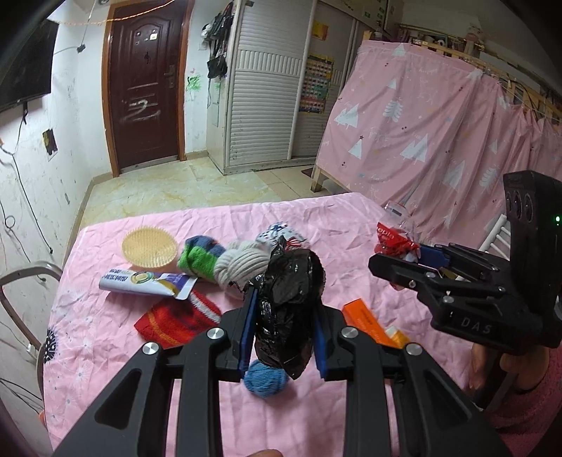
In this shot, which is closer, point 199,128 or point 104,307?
point 104,307

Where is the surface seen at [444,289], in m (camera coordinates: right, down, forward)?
(0.099, 0.030, 0.101)

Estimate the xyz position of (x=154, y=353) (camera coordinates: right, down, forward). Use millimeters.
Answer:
(-47, 42, 61)

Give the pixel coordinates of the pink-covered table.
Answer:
[105,352]

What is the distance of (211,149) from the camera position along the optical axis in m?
2.142

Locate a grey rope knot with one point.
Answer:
[242,265]

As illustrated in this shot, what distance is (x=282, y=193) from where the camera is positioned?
6.255ft

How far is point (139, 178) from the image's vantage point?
183.3 centimetres

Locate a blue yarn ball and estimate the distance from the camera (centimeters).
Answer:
(265, 381), 14.2 centimeters

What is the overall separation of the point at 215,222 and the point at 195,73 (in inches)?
90.18

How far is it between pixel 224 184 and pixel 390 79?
66.04 inches

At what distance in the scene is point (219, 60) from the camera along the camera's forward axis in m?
1.254

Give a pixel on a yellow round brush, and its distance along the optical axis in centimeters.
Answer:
[149,248], 22.9 centimeters

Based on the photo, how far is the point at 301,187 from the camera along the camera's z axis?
6.700ft

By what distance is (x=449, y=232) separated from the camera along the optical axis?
1102 mm

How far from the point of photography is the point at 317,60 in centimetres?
164.2

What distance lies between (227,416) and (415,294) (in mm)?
273

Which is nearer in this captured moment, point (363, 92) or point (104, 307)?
point (104, 307)

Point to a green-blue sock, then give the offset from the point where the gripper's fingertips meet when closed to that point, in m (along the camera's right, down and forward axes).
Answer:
(198, 258), offset (-0.088, -0.014, 0.086)

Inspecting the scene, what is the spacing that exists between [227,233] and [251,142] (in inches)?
75.09

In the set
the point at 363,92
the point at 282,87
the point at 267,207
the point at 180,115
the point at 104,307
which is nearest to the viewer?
the point at 104,307

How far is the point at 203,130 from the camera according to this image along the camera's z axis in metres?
2.145

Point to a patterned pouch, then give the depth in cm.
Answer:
(272,235), 27.0 cm
